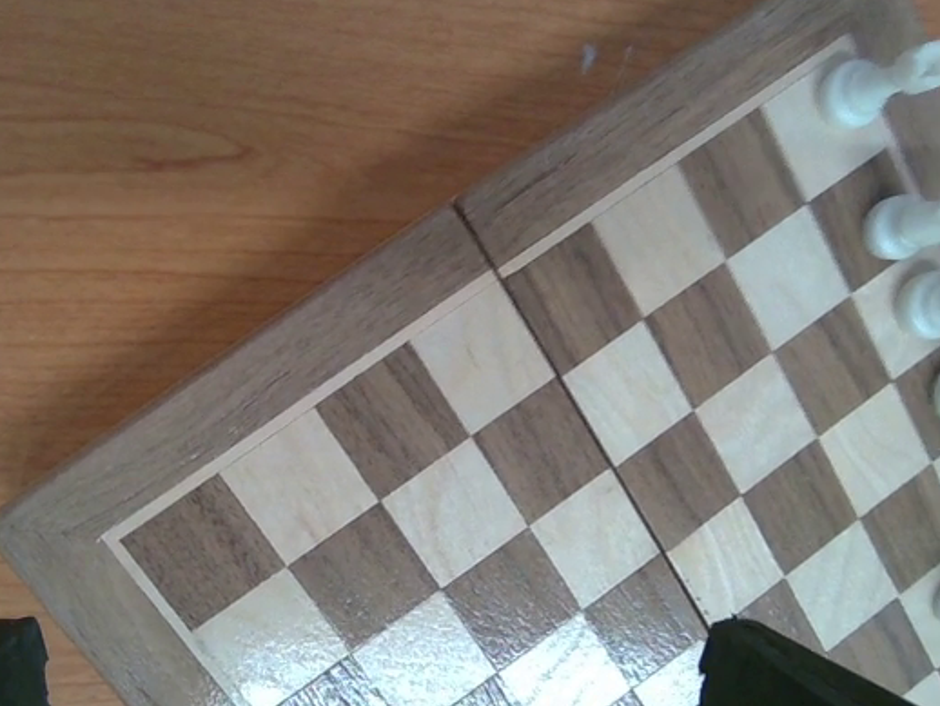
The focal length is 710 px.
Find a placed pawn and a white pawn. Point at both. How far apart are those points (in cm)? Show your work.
Placed pawn: pixel (926, 300), depth ≈ 20.0 cm
White pawn: pixel (906, 224), depth ≈ 19.2 cm
Difference in the image plane ≈ 2.3 cm
Depth difference = 20.0 - 19.2 = 0.8 cm
Straight-line distance = √(difference in the image plane² + depth difference²) = √(2.3² + 0.8²) = 2.4 cm
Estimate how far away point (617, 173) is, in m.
0.187
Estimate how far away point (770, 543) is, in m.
0.209
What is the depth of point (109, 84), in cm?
18.7
